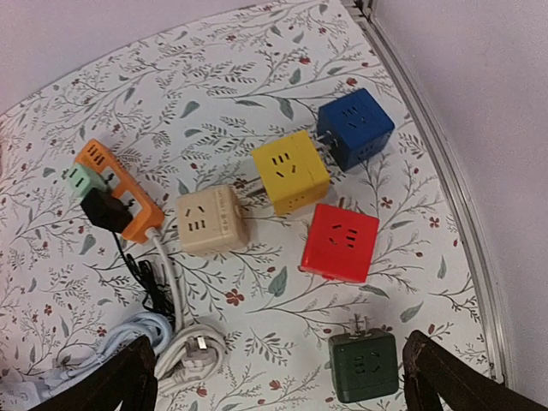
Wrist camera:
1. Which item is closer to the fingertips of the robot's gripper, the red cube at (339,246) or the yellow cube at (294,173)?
the red cube
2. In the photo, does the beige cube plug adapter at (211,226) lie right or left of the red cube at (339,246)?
left
